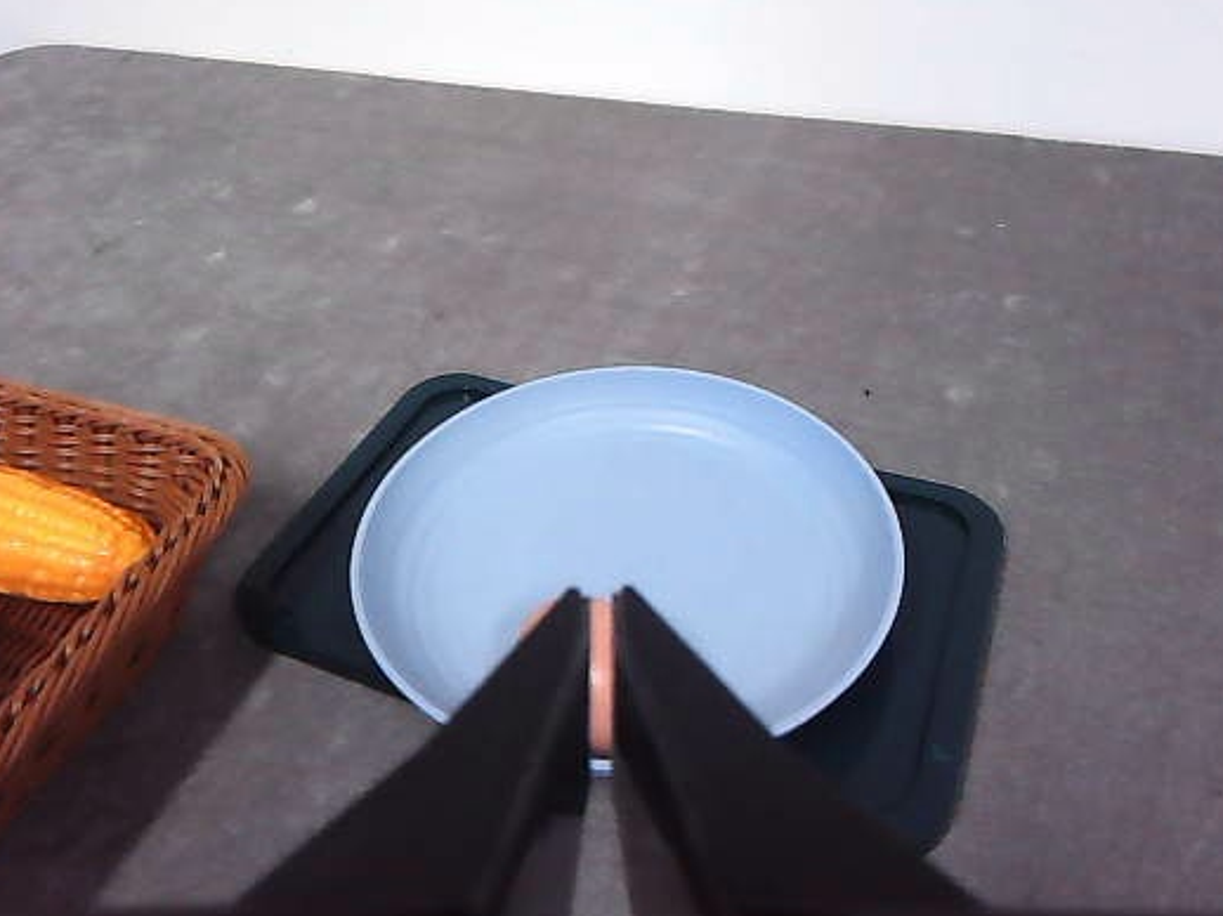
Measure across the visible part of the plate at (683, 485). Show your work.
Real size ≈ 19.8 cm
Edge pixels: (357, 535), (902, 557)
Size in pixels = √((902 - 357)² + (557 - 535)²) = 545 px
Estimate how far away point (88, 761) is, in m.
0.36
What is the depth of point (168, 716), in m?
0.38
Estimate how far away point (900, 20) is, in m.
0.69
